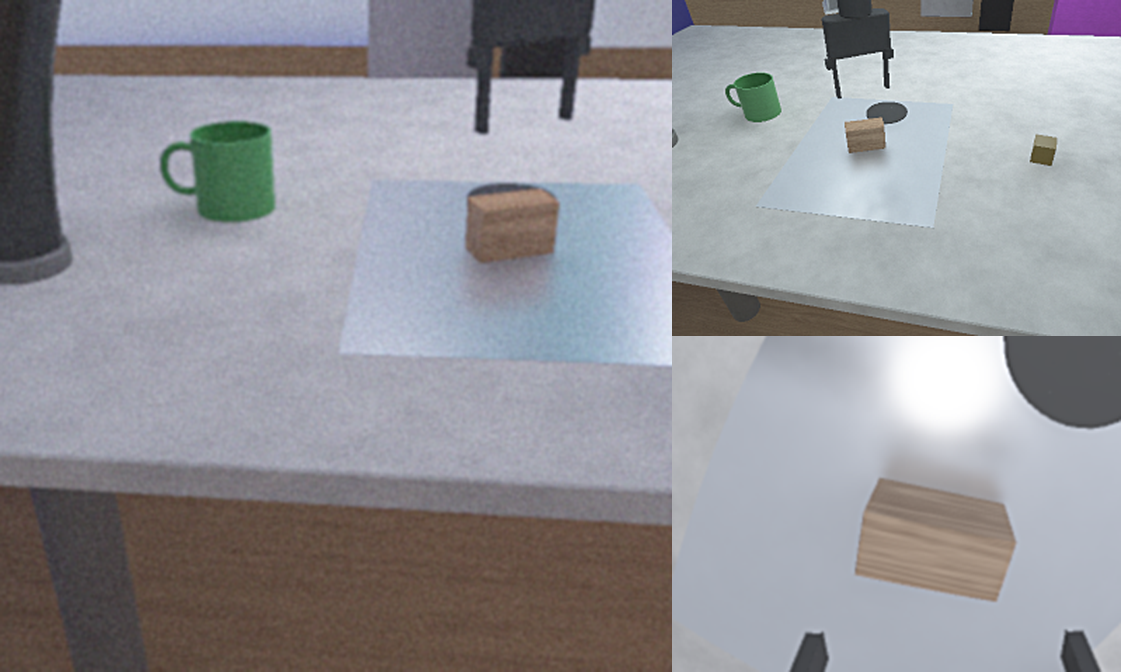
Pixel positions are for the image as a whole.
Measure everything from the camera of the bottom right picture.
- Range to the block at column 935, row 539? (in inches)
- Approx. 8.3 in.
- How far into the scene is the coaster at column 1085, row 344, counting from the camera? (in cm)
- Approx. 20.9 cm.
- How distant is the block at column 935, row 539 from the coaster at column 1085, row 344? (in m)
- Approx. 0.137 m.
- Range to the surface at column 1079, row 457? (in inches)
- Approx. 9.4 in.
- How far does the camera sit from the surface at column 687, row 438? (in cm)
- Approx. 26.3 cm.
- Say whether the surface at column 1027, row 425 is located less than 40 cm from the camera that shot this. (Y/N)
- Y.
